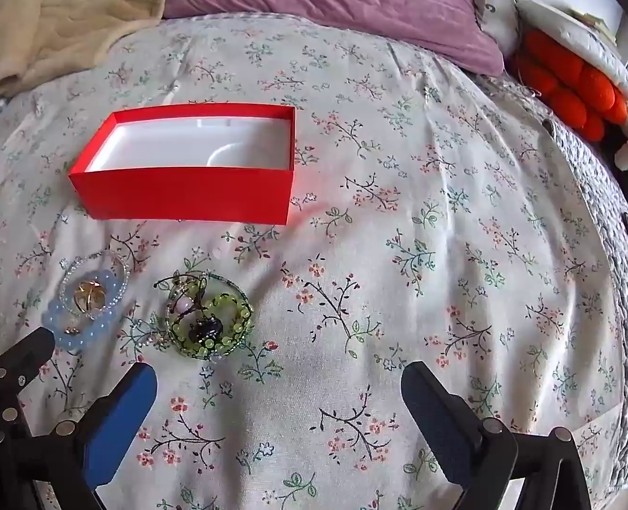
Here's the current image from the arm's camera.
**Which one is more distant from the lens: the spot at column 417, row 508 or the spot at column 190, row 261?**
Comparing how far the spot at column 417, row 508 and the spot at column 190, row 261 are from the camera, the farther is the spot at column 190, row 261.

**Give me the range from the camera to the spot at column 369, row 249.**
As far as I can tell, the spot at column 369, row 249 is 227 millimetres from the camera.

**Next, the distance between the spot at column 190, row 261 and the spot at column 369, row 249.**
A string stretched from the spot at column 190, row 261 to the spot at column 369, row 249 would measure 138 millimetres.

**Tell me which of the spot at column 279, row 240 and the spot at column 335, row 48 sits nearer to the lens.**
Depth-wise, of the spot at column 279, row 240 and the spot at column 335, row 48, the nearer is the spot at column 279, row 240.

**How far is the spot at column 121, row 293 away from the spot at column 335, row 48?**
The vector from the spot at column 121, row 293 to the spot at column 335, row 48 has a length of 444 millimetres.

**Tell me how far it is between the spot at column 417, row 508 and the spot at column 279, row 240.**
A straight line from the spot at column 417, row 508 to the spot at column 279, row 240 would be 223 millimetres long.

**Camera-to-spot at column 376, row 281 range?**
The photo places the spot at column 376, row 281 at a depth of 217 millimetres.

**Quick one: depth of the spot at column 121, row 293?**
The spot at column 121, row 293 has a depth from the camera of 182 millimetres.

